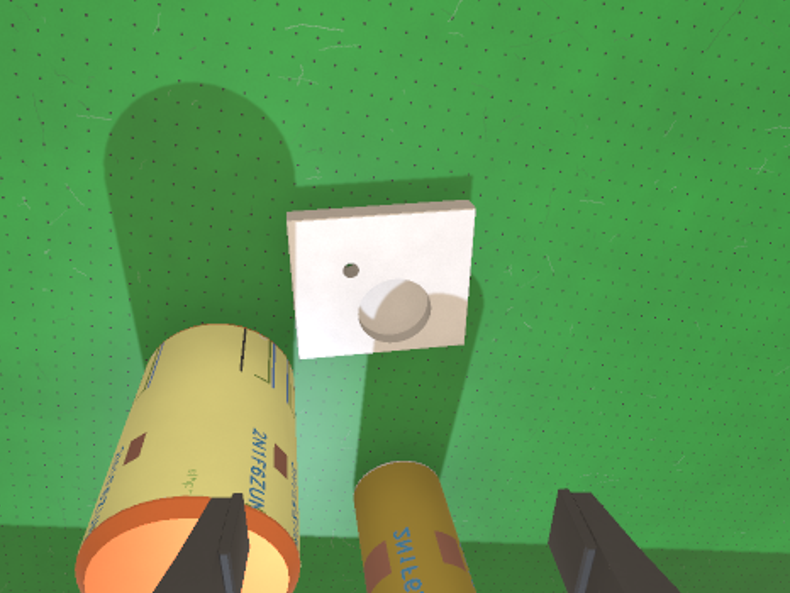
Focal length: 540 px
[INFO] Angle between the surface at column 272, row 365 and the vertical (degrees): 0 degrees
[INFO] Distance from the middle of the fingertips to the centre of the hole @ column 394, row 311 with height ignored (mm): 39 millimeters
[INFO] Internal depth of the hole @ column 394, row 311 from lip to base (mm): 7 millimeters
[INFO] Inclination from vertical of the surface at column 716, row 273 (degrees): 90 degrees
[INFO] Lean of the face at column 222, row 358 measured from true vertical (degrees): 0 degrees
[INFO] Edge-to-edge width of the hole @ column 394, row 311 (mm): 35 millimeters
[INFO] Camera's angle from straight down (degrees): 31 degrees
